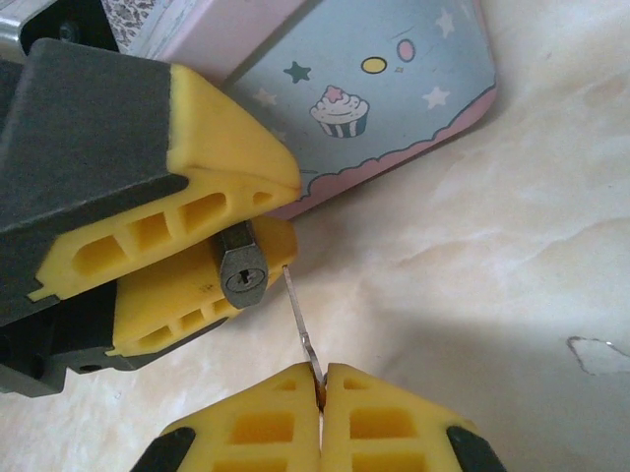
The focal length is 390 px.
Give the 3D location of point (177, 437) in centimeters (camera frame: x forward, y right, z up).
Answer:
(6.1, -2.2, -3.1)

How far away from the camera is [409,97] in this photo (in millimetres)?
109

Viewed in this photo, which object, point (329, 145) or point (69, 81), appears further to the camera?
point (329, 145)

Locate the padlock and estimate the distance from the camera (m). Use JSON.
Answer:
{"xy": [243, 276], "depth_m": 0.106}

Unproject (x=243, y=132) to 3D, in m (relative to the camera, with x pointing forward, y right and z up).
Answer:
(0.094, -0.017, 0.026)

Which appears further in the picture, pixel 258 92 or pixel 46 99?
pixel 258 92

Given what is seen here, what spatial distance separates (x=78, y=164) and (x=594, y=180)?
0.11 m

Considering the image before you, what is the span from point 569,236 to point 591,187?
1.3 centimetres

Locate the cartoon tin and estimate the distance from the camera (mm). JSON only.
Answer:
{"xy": [394, 88], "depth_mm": 107}

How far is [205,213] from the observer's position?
0.09 m

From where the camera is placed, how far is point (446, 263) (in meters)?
0.11

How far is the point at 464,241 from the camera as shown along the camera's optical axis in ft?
0.35

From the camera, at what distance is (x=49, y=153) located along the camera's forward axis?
0.235ft

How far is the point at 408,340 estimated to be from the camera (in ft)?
0.35

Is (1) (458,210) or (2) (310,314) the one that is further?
(2) (310,314)

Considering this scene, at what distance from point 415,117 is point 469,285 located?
0.168ft

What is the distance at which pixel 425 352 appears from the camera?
0.336 feet

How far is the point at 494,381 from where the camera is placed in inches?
3.46

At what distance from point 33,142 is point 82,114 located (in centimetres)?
1.1

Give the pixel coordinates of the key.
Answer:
[300,325]
